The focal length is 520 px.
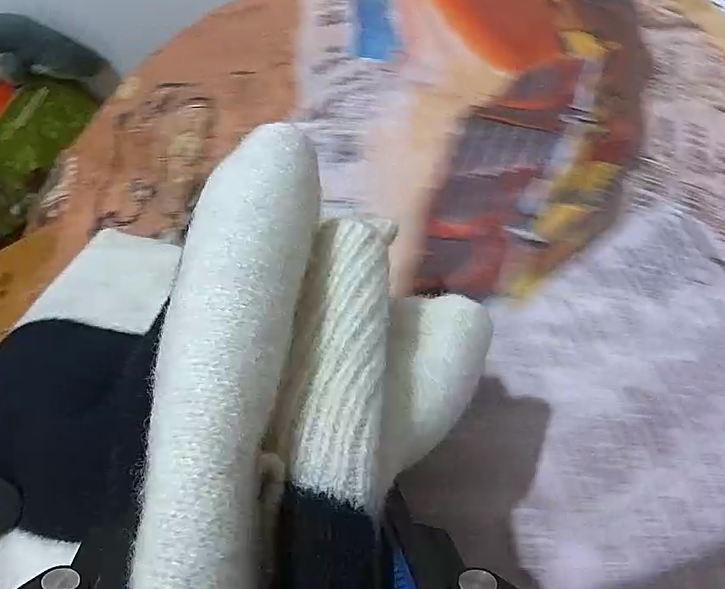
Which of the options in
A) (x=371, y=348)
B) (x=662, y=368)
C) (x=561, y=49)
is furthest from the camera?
(x=561, y=49)

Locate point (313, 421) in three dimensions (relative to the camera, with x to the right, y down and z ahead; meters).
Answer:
(-0.009, 0.024, 0.094)

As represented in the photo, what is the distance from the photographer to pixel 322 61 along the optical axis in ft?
1.524

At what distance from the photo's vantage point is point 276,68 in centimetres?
50.0

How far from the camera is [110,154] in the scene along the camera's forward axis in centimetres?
61.1

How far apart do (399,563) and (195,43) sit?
0.679 metres

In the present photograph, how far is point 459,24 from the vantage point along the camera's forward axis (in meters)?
0.414

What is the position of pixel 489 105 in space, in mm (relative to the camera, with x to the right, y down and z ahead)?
(76, -109, 282)

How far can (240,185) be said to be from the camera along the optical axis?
0.364 feet

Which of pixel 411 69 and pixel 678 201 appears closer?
pixel 678 201

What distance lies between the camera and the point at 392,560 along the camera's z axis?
8.8 centimetres

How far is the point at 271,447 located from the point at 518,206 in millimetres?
175

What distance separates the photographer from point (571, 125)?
0.258m

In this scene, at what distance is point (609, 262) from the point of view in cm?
19.4

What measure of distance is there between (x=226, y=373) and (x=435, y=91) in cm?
27.8

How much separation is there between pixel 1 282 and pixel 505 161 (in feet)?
2.775

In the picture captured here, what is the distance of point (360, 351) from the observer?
0.104 meters

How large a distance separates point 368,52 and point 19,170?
1277mm

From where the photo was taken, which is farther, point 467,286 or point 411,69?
point 411,69

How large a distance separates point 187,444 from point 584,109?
0.297 meters

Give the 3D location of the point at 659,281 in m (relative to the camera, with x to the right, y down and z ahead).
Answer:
(0.116, -0.009, 0.179)

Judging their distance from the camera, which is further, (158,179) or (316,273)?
(158,179)

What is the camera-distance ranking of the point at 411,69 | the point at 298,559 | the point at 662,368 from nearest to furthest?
the point at 298,559, the point at 662,368, the point at 411,69
